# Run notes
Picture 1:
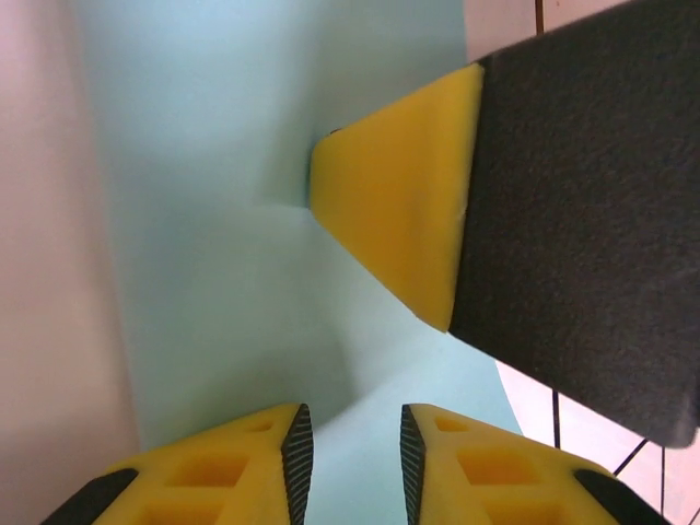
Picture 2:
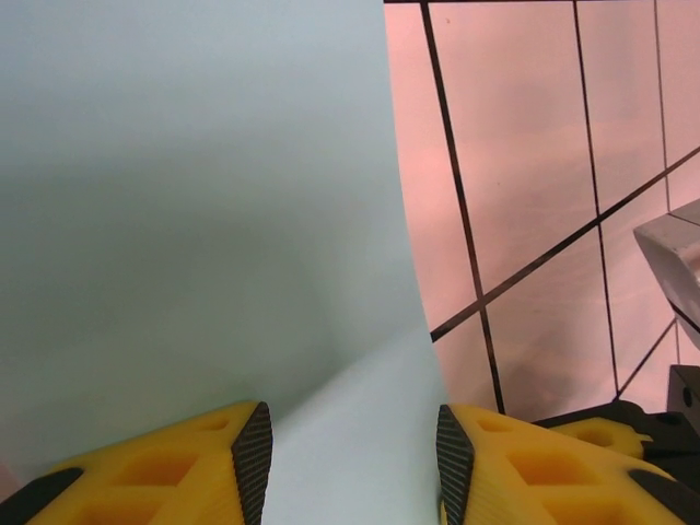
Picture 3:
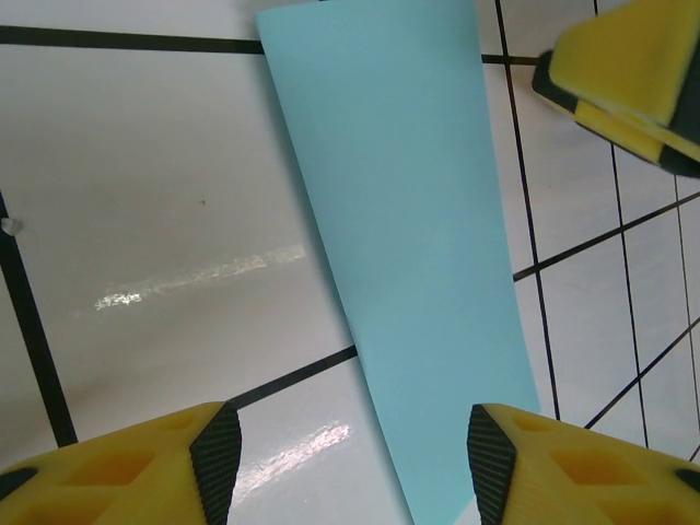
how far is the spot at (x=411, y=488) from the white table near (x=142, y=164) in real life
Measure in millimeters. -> 145
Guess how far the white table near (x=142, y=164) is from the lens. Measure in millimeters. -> 110
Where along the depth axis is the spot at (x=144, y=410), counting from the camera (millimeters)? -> 110
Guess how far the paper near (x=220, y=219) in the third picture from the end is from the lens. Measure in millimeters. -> 78
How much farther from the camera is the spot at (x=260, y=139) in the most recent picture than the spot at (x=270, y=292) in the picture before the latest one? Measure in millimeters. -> 27
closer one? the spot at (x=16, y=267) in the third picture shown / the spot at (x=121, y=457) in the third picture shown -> spot at (x=121, y=457) in the third picture shown
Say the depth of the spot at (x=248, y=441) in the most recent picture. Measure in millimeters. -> 126
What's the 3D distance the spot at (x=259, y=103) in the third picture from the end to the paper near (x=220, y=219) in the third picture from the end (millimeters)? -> 23
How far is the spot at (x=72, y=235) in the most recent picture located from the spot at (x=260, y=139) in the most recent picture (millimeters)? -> 57
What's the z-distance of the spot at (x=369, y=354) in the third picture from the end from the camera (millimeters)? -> 102
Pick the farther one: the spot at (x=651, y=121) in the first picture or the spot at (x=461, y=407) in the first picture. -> spot at (x=461, y=407) in the first picture
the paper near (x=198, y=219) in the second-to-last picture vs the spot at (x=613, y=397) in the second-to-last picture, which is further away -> spot at (x=613, y=397) in the second-to-last picture
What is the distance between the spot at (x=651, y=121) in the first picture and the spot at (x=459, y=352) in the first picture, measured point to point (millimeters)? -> 88
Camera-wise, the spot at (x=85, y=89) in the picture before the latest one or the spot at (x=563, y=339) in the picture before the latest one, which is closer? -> spot at (x=85, y=89) in the picture before the latest one
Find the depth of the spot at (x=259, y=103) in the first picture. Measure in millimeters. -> 80
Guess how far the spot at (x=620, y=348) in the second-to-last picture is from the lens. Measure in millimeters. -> 234
